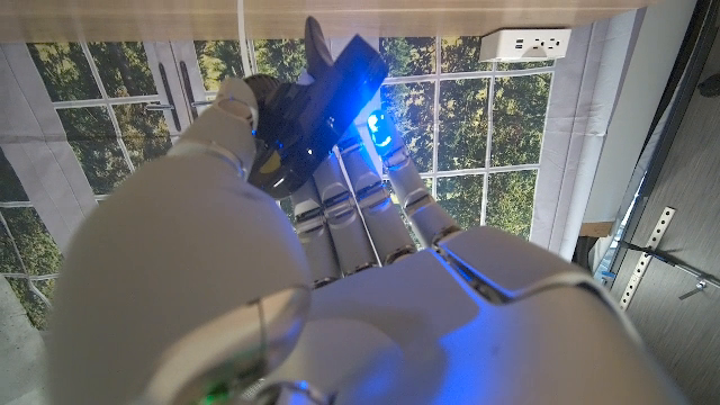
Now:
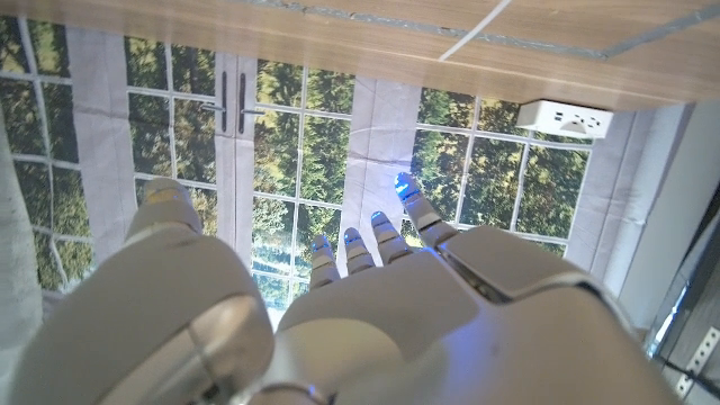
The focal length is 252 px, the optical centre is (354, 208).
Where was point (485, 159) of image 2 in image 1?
[453, 102]
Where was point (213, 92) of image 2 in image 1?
[154, 90]
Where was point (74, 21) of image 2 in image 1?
out of view
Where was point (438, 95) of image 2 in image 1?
[396, 43]
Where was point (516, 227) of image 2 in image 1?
[491, 163]
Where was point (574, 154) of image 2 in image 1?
[537, 78]
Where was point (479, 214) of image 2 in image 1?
[455, 158]
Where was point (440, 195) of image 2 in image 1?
[415, 148]
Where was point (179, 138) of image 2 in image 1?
[132, 149]
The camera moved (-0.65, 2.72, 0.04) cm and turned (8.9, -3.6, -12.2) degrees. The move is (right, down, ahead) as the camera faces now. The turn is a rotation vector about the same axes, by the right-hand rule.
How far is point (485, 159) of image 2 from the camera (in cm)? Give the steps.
Match in image 1: (453, 102)
Lens distortion: small, but non-square pixels can throw off triangulation
Depth by eye ≈ 57.5 cm
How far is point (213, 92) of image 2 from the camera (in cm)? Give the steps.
Match in image 1: (154, 90)
Lens distortion: small, but non-square pixels can throw off triangulation
Depth by eye ≈ 60.5 cm
